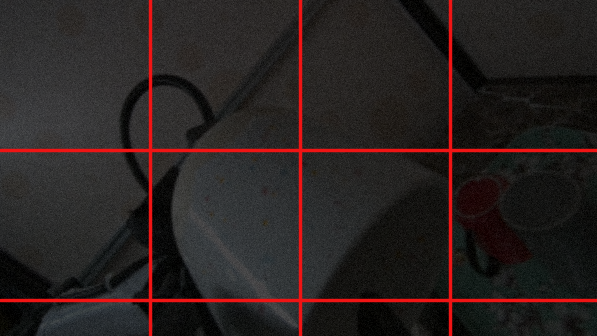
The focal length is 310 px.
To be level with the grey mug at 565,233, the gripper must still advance 6.3 in.
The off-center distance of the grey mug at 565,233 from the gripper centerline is 11.1 in right.
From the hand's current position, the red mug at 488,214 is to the right.
